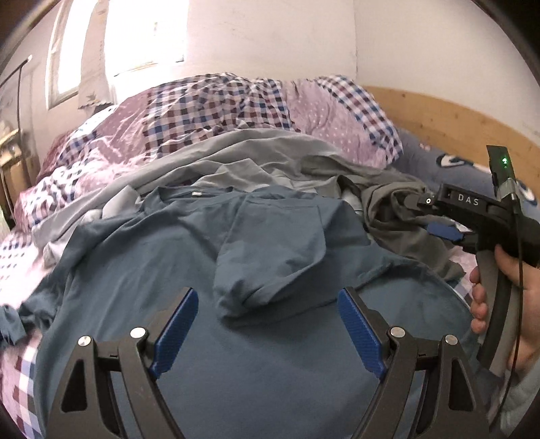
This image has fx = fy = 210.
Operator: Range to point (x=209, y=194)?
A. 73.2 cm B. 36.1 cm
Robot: B.
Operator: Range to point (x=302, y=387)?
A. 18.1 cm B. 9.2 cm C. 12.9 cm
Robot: C.
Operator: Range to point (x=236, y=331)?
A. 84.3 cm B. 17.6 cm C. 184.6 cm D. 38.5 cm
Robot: B.
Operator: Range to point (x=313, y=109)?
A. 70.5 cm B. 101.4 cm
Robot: A.
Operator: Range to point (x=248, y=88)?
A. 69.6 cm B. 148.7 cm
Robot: A.
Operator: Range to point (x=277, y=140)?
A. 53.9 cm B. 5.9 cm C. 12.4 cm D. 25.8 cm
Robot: A.
